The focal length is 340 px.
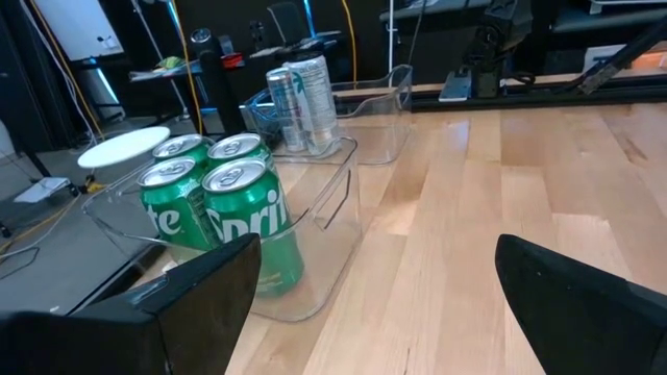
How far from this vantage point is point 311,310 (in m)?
0.308

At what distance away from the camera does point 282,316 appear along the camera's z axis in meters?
0.309

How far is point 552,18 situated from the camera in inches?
35.26

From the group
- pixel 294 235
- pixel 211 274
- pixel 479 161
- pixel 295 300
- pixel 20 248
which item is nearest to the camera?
pixel 211 274

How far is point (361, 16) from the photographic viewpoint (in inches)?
99.85

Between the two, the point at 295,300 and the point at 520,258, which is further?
the point at 295,300

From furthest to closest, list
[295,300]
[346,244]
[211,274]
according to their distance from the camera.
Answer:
[346,244] → [295,300] → [211,274]

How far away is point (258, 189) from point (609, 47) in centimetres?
100.1

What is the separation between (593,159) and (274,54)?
207.0 cm

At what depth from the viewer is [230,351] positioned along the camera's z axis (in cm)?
8.9

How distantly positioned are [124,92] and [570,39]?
464.0 cm

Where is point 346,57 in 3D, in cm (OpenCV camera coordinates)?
(8.1, -107.8, 270.5)

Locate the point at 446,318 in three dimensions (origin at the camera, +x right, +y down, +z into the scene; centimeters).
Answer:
(9.1, 10.4, 27.7)

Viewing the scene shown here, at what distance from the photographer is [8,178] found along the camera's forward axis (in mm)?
3318

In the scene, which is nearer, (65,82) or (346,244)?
(346,244)

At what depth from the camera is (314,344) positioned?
0.919ft

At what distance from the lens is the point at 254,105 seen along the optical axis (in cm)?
57.7

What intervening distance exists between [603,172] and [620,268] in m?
0.165

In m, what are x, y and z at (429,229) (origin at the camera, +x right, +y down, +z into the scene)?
(0.103, 0.042, 0.372)

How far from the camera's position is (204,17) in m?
2.681

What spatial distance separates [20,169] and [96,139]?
78.9cm

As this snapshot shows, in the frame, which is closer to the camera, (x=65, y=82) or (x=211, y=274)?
(x=211, y=274)

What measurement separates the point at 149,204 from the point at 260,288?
12.6cm
